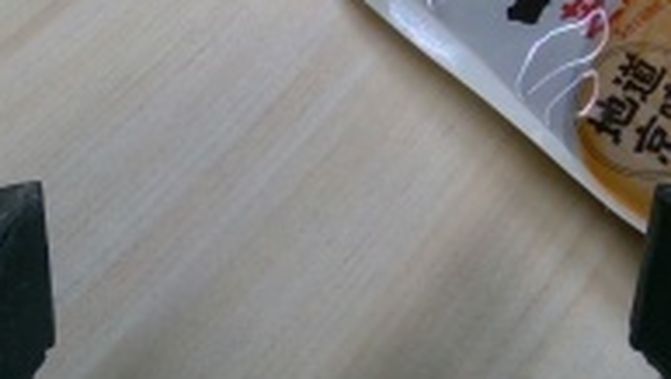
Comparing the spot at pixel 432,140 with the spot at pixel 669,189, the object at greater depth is the spot at pixel 432,140.
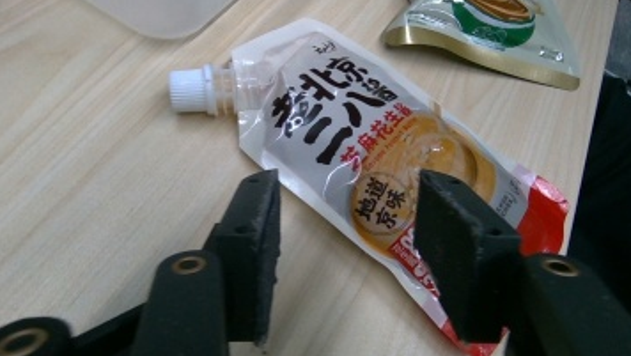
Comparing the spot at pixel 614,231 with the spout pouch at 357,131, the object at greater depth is the spot at pixel 614,231.
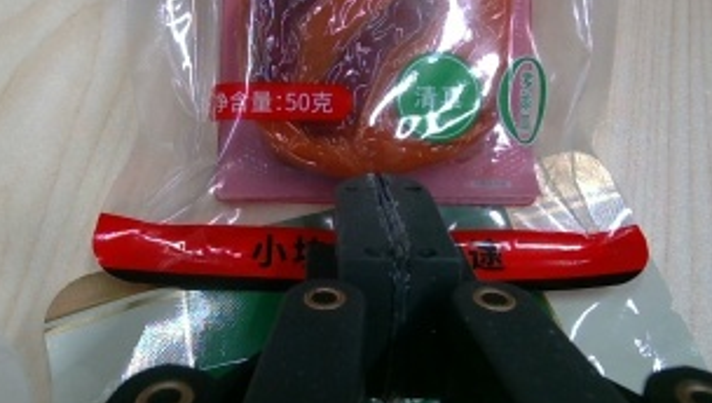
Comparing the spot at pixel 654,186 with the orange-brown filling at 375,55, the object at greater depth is the spot at pixel 654,186.
